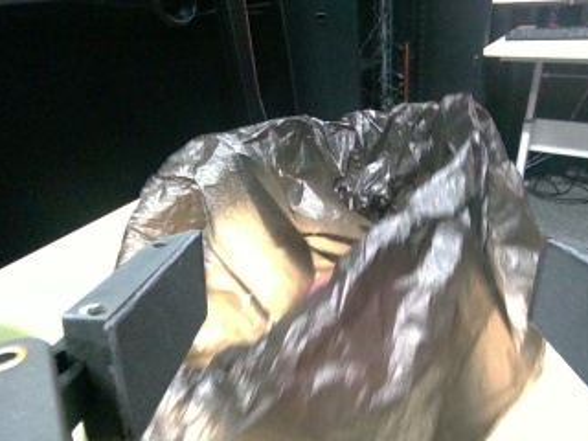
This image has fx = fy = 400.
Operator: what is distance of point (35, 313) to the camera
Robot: 20.6 in.
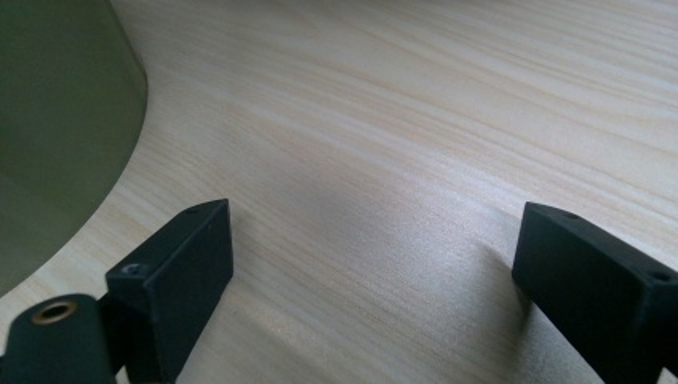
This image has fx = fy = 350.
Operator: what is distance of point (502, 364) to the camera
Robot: 3.5 in.
